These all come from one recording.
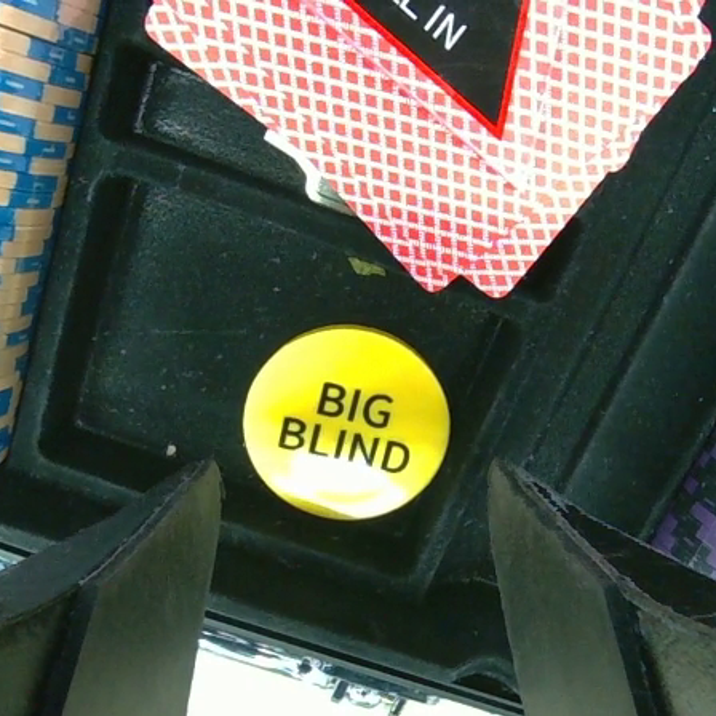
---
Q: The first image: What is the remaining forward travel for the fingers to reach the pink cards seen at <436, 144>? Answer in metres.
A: About 0.043 metres
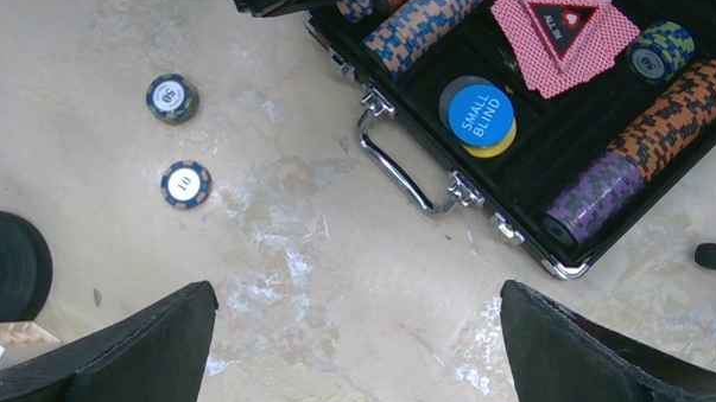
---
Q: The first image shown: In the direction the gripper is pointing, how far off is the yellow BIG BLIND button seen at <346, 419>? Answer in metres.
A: About 0.026 metres
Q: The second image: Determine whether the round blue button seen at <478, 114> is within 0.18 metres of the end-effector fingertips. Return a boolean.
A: False
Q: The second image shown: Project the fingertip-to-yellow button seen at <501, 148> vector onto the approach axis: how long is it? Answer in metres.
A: About 0.241 metres
